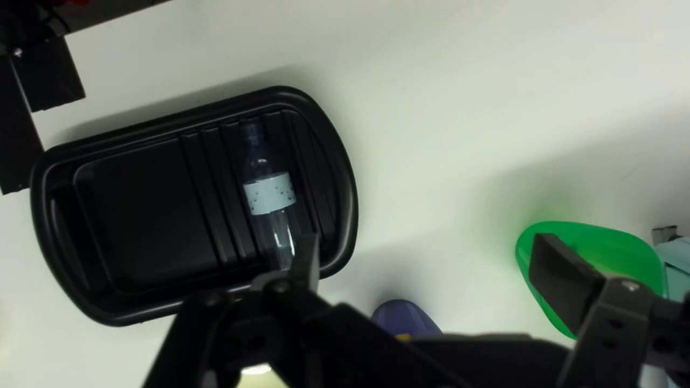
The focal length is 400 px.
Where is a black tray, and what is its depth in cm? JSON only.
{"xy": [147, 240], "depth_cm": 34.7}
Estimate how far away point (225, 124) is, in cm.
32.1
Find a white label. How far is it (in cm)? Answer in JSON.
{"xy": [269, 193], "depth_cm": 29.8}
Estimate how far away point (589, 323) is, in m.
0.091
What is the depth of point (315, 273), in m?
0.145
